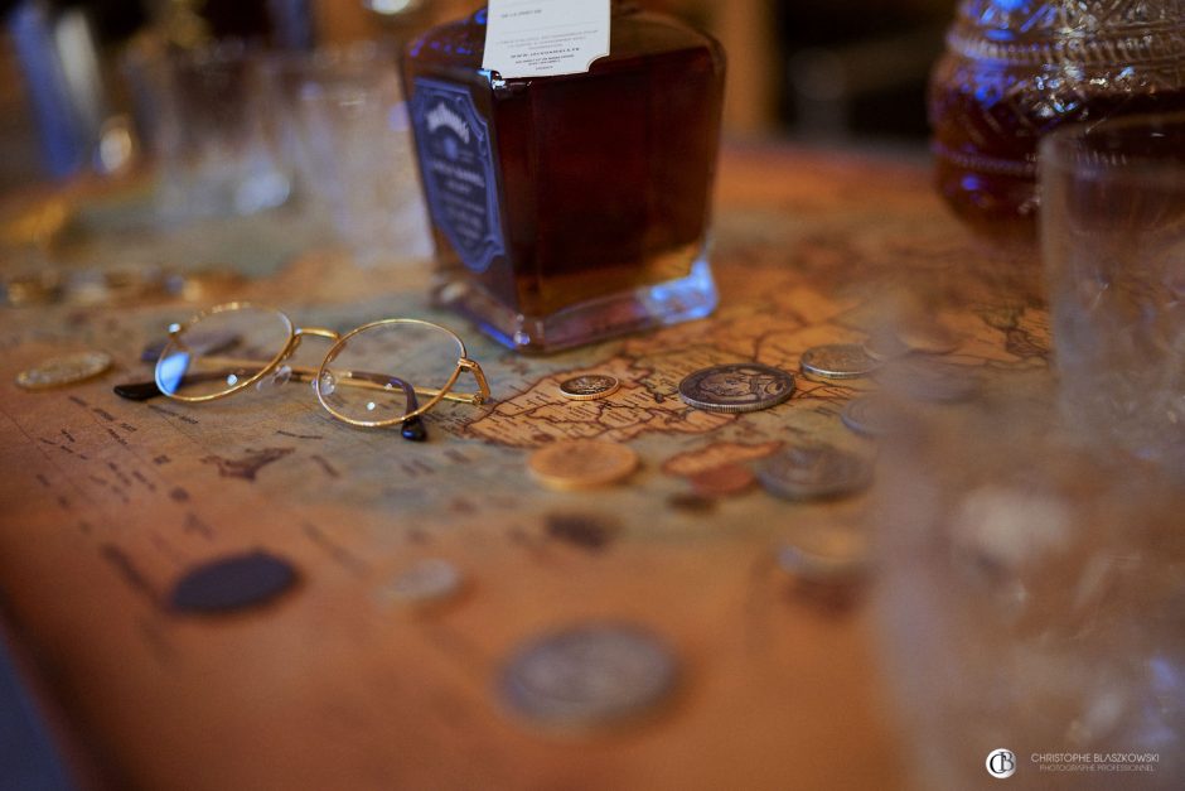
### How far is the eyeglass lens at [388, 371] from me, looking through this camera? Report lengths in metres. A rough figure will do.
The depth is 0.50 metres.

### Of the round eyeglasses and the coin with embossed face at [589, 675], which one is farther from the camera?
The round eyeglasses is further.

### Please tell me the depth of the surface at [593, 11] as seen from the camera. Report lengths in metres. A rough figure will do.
About 0.48 metres.

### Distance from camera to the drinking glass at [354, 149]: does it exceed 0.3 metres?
yes

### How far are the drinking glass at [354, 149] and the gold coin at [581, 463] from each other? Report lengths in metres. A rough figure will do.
Around 0.29 metres, point to point.

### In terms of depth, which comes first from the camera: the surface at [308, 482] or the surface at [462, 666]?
The surface at [462, 666] is closest.

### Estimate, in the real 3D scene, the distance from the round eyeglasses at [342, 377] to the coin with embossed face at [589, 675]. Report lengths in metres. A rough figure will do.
Roughly 0.17 metres in a straight line.

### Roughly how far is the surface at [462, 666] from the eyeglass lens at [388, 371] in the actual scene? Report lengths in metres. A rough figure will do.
Roughly 0.16 metres.

